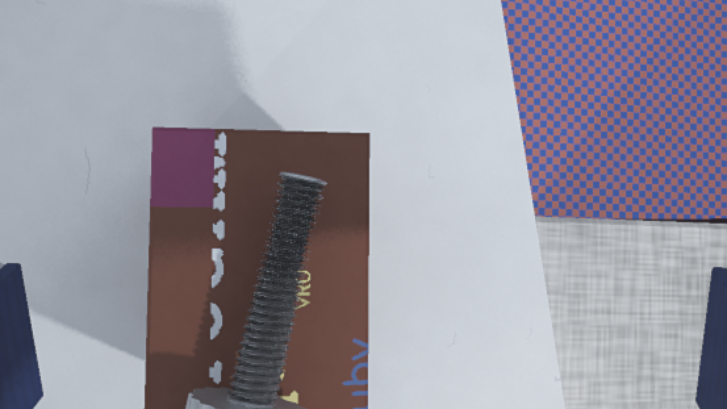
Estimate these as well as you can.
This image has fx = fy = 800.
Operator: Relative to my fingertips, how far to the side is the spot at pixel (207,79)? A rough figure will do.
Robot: 65mm left.
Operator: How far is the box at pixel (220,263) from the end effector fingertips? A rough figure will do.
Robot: 61mm.
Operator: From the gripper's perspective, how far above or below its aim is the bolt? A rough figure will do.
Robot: 31mm down.
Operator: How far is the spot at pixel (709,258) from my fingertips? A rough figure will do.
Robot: 220mm.
